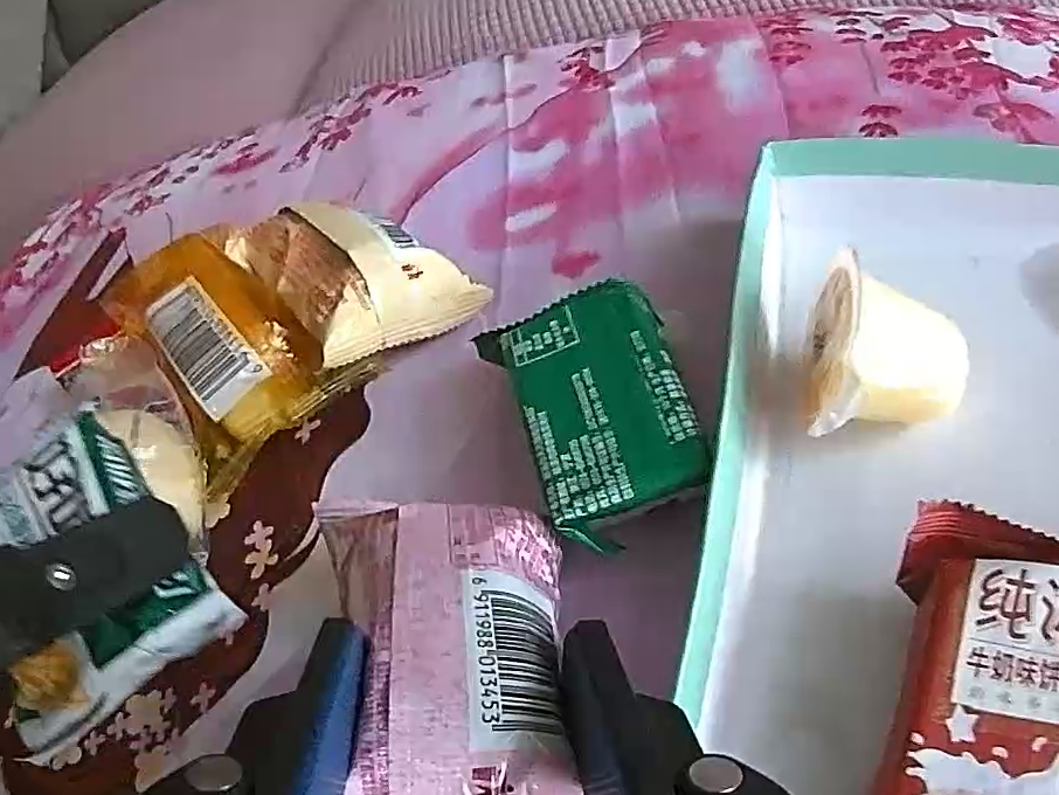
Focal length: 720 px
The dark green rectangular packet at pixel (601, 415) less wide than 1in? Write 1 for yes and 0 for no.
0

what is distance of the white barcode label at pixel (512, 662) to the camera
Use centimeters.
10.5cm

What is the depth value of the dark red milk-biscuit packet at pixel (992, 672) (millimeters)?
103mm

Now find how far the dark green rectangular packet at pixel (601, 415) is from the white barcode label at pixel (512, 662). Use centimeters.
8.2cm

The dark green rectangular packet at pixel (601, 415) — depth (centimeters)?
17.2cm

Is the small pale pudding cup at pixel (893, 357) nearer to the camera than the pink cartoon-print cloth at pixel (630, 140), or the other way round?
The small pale pudding cup

